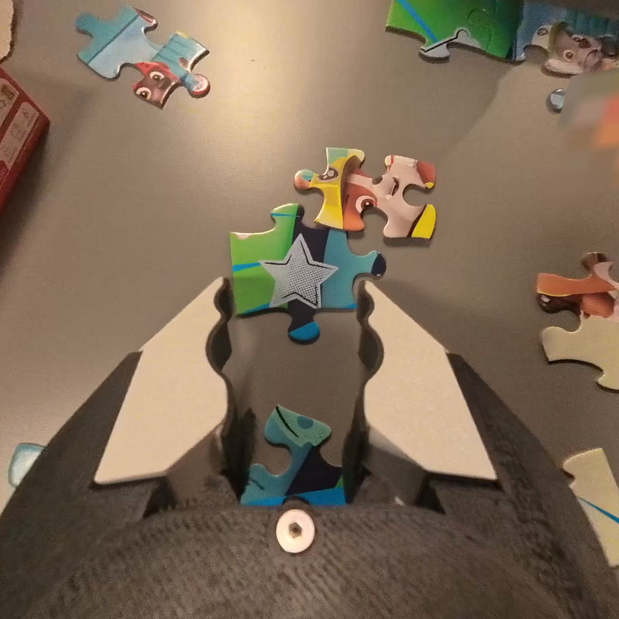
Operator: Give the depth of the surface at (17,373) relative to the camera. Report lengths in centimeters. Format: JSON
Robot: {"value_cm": 13.7}
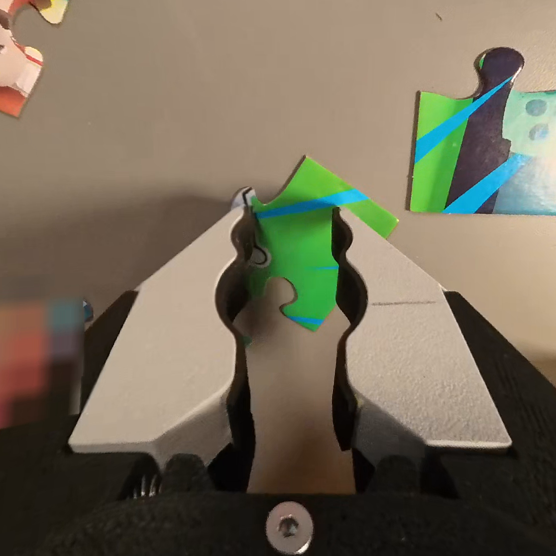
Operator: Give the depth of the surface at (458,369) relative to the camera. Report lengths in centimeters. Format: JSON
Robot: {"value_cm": 7.6}
